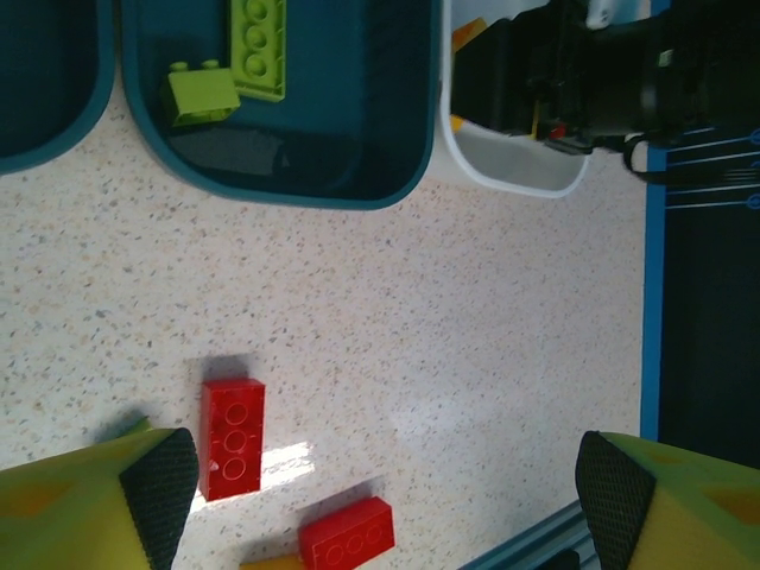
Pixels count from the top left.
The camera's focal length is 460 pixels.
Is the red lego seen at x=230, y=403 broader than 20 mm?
Yes
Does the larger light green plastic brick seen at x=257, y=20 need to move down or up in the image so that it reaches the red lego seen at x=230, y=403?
down
